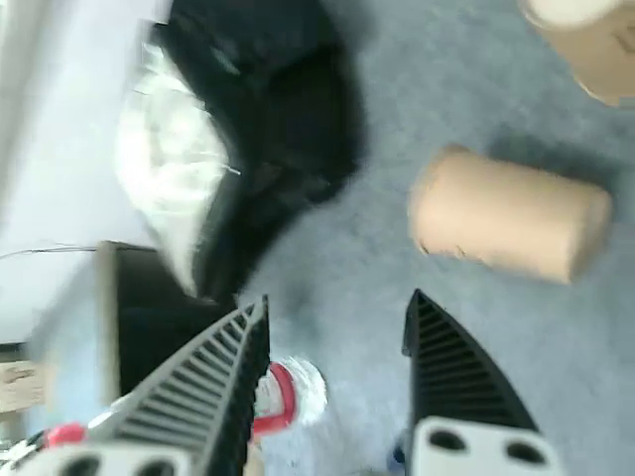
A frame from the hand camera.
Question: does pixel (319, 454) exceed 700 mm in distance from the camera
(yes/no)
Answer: no

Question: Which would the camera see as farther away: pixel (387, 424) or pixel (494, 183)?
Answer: pixel (387, 424)

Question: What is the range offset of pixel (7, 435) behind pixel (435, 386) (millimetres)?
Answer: approximately 1125 mm

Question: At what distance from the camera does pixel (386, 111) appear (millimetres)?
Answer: approximately 403 mm

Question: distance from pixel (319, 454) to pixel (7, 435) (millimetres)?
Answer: approximately 1208 mm

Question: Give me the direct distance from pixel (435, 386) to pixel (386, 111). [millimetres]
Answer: approximately 345 mm

